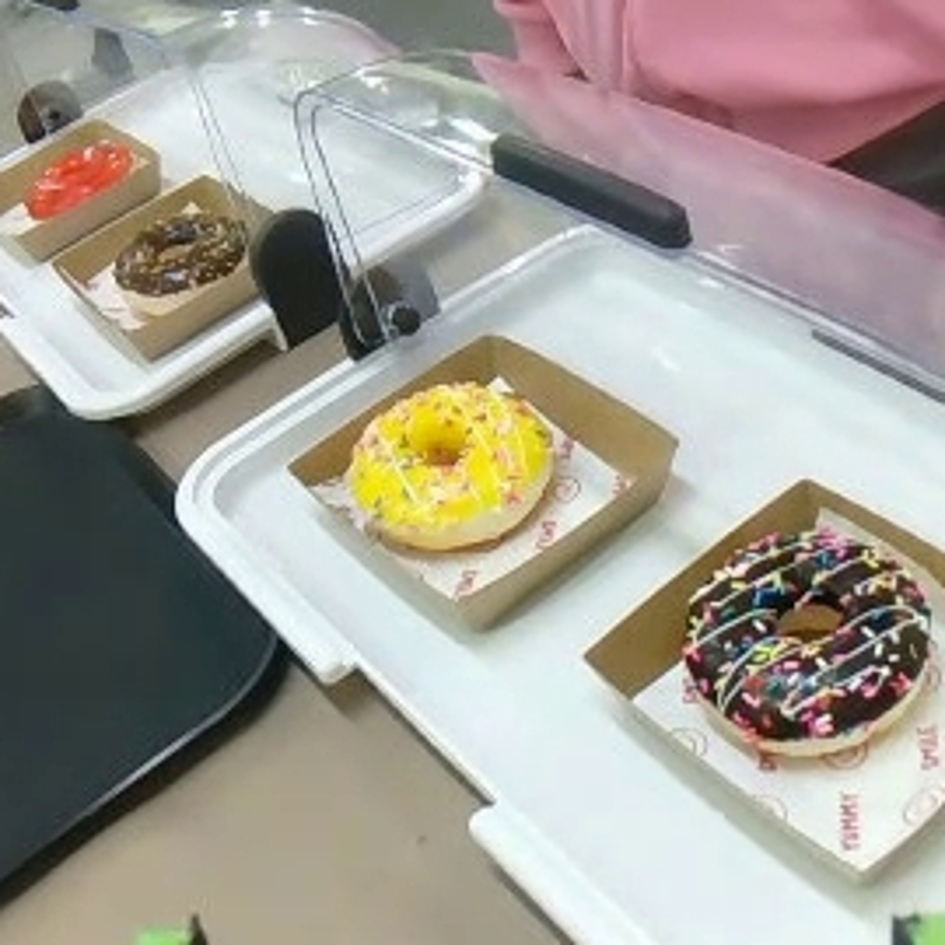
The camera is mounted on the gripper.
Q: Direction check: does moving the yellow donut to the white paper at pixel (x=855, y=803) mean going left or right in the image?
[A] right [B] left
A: A
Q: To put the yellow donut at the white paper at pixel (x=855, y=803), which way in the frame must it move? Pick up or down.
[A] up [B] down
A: B
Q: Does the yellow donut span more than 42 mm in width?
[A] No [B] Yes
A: B
